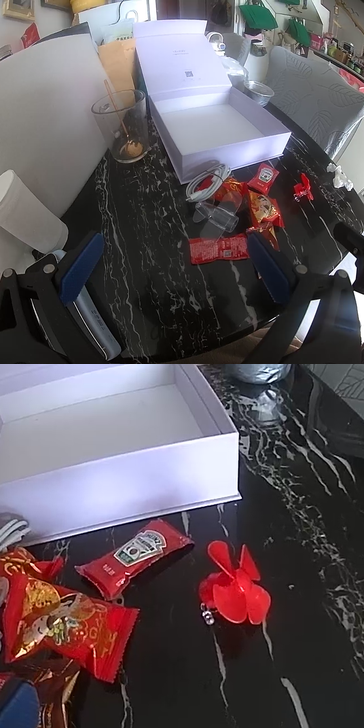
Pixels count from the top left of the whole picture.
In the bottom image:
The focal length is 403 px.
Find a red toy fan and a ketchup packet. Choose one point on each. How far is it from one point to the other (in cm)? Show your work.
Red toy fan: at (232, 592), depth: about 22.3 cm
Ketchup packet: at (137, 556), depth: about 26.7 cm
Difference across the image: about 6.4 cm
Depth difference = 26.7 - 22.3 = 4.4 cm
Total distance = sqrt(difference across the image^2 + depth difference^2) = sqrt(6.4^2 + 4.4^2) = 7.8 cm
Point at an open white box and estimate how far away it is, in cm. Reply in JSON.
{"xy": [104, 491], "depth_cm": 27.5}
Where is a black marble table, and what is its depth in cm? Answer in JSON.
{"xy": [274, 700], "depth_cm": 20.8}
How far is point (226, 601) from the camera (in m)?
0.218
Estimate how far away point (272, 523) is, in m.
0.295
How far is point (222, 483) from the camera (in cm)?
30.0
